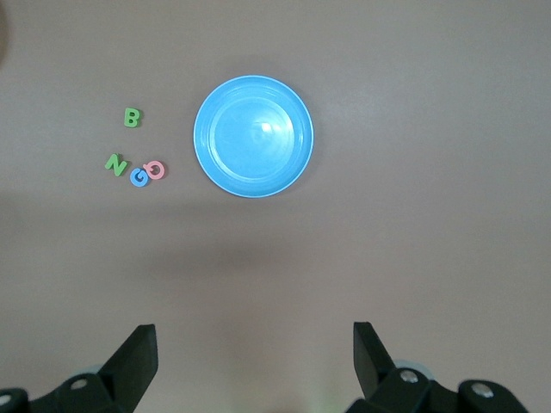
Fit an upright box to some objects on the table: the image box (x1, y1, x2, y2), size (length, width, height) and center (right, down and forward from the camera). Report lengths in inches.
- blue plate: [194, 76, 313, 198]; [7.6, 7.6, 0.7]; [-1.4, -4.5, 22.1] in

